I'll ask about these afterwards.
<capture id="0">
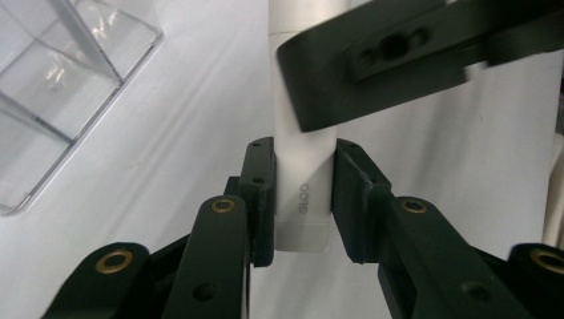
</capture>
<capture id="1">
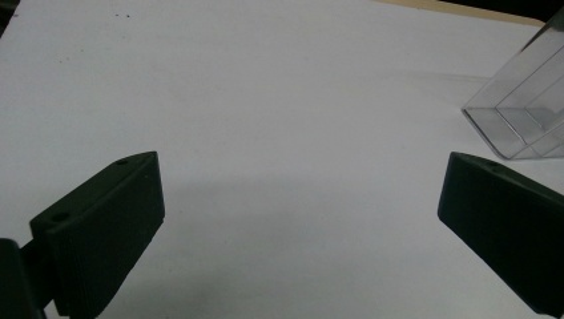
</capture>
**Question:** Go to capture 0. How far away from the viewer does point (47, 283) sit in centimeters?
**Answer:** 12.7

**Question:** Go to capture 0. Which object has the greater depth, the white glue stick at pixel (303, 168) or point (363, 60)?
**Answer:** white glue stick at pixel (303, 168)

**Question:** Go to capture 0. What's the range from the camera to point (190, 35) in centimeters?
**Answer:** 17.9

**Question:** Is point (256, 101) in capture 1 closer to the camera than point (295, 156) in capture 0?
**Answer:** No.

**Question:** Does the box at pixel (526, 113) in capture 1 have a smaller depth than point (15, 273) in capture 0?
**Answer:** No.

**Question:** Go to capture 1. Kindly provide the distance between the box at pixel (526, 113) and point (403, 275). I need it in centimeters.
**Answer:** 16.0

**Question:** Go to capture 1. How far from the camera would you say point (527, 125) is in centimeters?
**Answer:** 20.7

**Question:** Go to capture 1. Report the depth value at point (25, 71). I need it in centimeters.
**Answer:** 16.2

